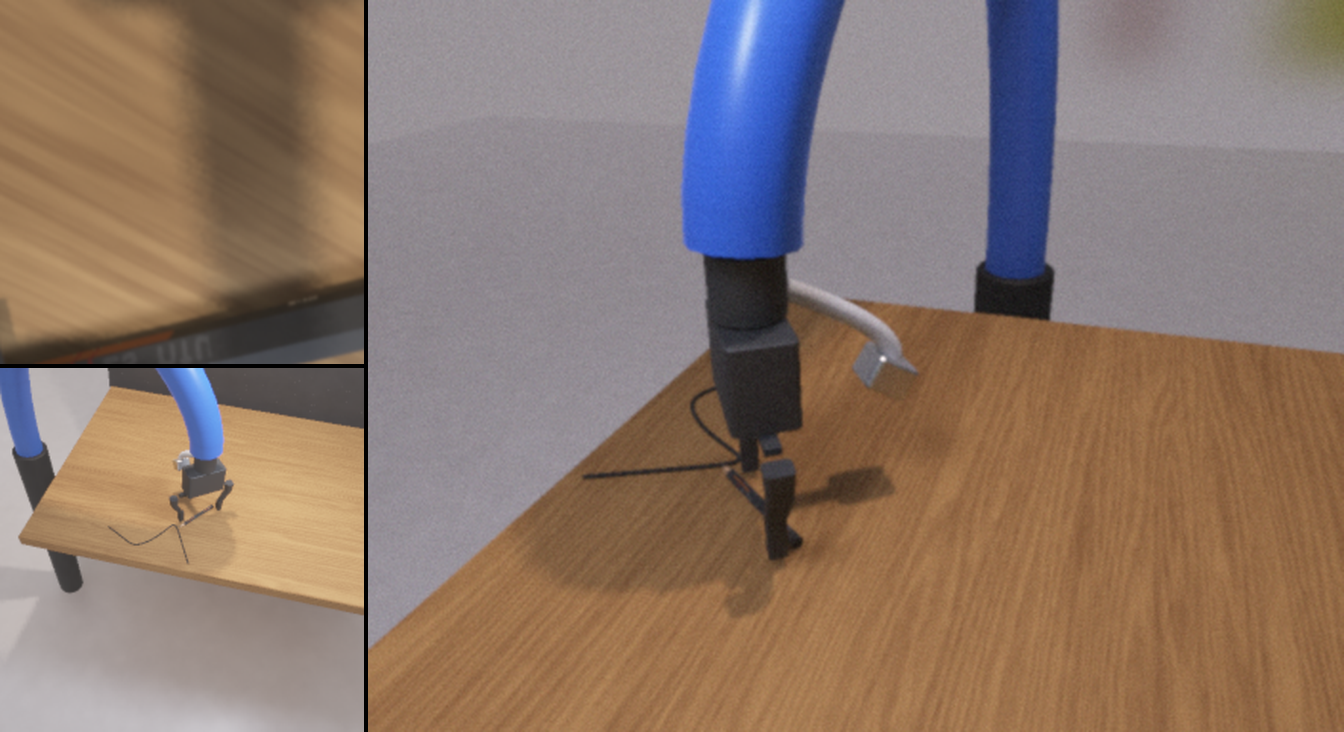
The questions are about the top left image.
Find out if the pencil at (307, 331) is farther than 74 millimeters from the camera yes
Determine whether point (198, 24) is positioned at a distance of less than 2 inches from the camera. no
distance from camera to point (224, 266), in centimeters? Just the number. 10.7
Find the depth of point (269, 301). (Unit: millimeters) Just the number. 111
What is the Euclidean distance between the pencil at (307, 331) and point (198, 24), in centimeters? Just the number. 4.8
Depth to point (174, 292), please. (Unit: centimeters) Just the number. 11.1
